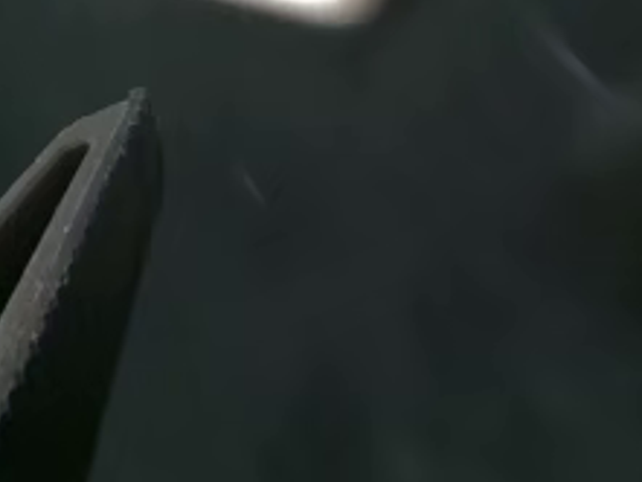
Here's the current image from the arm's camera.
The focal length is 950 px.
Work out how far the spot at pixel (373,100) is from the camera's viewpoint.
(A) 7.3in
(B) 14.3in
A
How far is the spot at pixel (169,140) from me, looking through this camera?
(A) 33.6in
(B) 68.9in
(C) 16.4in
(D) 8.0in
D
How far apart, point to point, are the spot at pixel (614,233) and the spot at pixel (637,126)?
0.8in
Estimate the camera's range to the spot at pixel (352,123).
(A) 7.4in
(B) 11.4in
A
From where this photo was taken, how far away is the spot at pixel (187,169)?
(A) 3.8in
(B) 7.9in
B
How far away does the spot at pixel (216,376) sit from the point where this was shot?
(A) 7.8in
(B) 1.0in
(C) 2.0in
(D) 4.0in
A
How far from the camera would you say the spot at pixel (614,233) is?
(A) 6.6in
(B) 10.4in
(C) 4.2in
A
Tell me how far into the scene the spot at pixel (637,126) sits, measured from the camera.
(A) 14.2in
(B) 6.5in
B
